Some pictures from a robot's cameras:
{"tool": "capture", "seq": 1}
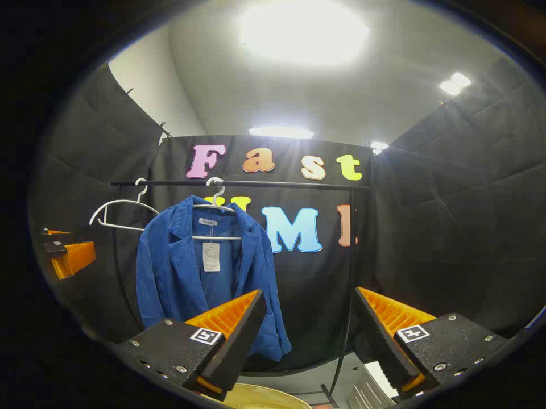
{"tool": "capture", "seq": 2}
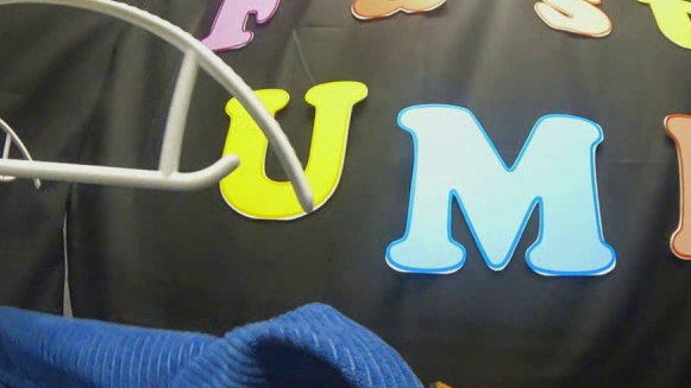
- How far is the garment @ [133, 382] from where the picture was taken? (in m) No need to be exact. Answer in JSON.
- {"result_m": 0.1}
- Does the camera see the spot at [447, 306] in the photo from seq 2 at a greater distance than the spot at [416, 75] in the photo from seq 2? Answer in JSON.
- {"result": false}
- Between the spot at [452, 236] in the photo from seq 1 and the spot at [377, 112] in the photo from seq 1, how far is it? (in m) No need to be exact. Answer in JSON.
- {"result_m": 2.5}
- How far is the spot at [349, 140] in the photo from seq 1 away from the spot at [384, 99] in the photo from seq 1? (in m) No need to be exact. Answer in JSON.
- {"result_m": 1.2}
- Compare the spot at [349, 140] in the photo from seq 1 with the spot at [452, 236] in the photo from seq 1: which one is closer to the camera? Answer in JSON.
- {"result": "spot at [452, 236] in the photo from seq 1"}
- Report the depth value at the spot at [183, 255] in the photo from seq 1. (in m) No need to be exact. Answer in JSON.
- {"result_m": 0.4}
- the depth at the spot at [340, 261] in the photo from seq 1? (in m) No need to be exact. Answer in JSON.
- {"result_m": 1.0}
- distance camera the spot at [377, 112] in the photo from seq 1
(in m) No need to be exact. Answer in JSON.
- {"result_m": 2.1}
